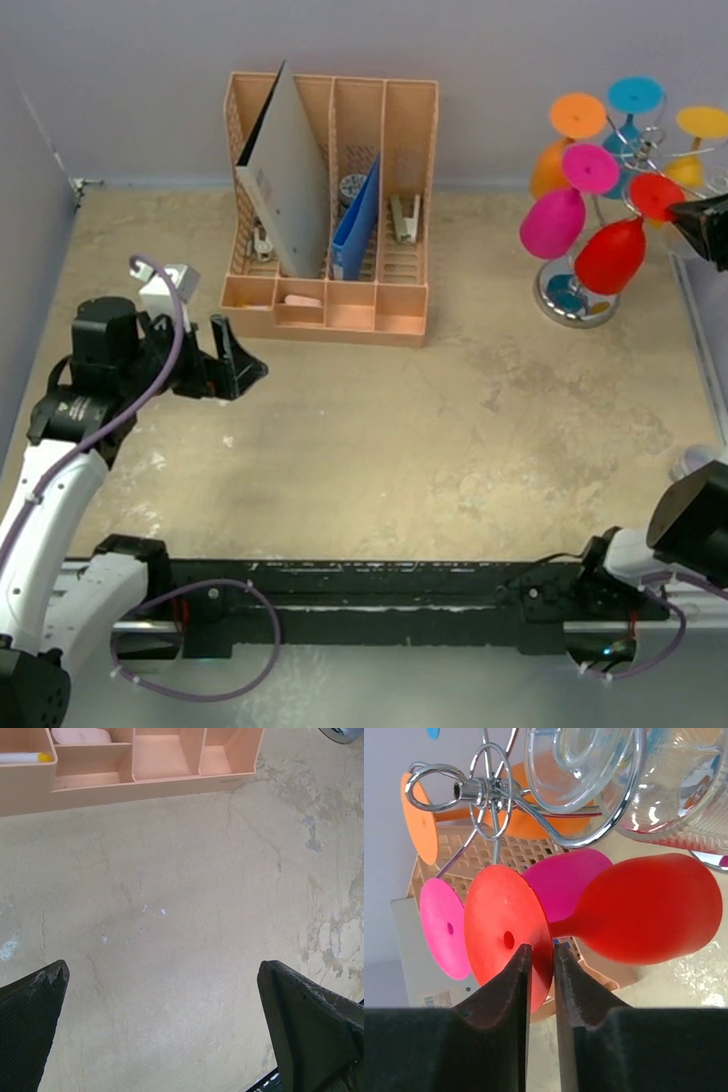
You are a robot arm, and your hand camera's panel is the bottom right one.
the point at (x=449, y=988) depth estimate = 25.0 inches
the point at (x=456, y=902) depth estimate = 8.7 inches
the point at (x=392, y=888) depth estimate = 26.7 inches
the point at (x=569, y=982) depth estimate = 3.8 inches
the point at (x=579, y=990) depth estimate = 3.5 inches
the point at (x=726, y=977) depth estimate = 16.5 inches
